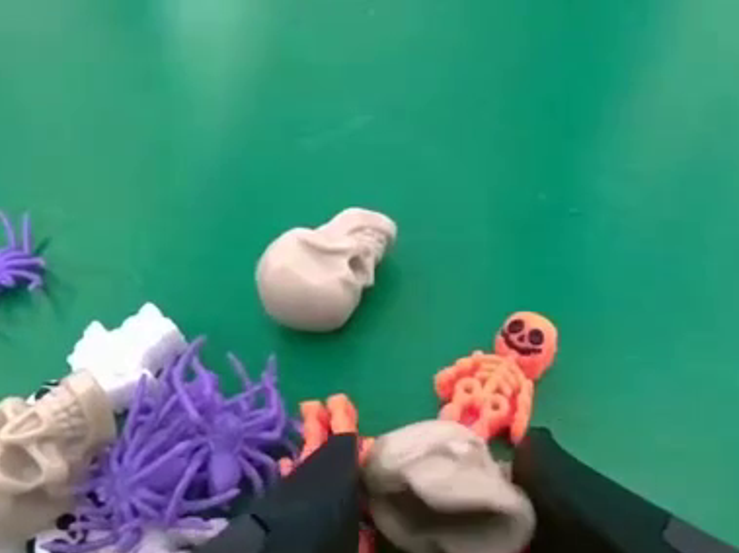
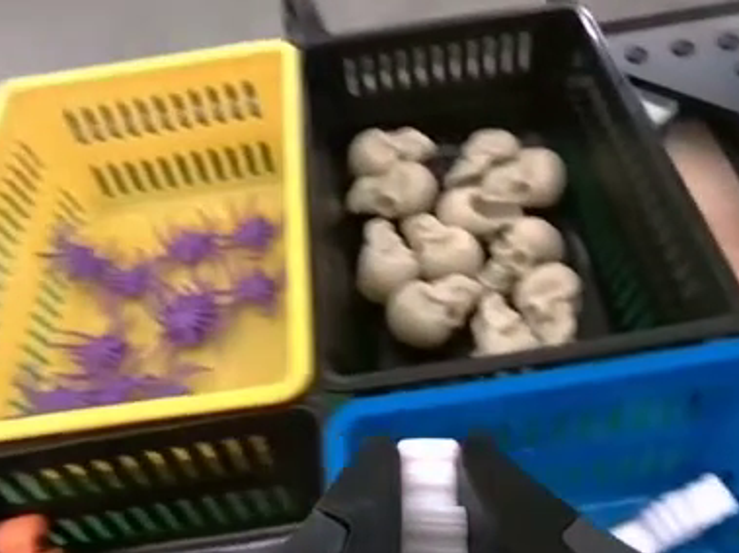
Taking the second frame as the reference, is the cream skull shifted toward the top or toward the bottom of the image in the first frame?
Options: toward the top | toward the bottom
toward the bottom
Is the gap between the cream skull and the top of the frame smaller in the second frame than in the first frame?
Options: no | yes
yes
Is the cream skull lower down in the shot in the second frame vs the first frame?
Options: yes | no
no
